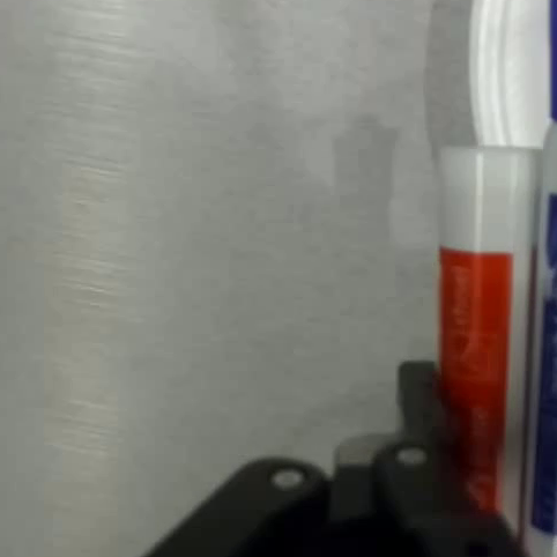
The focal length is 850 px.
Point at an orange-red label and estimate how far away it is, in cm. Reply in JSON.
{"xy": [474, 273], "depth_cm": 14.8}
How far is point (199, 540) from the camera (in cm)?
10.7
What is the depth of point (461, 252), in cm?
14.8
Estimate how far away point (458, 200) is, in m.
0.147
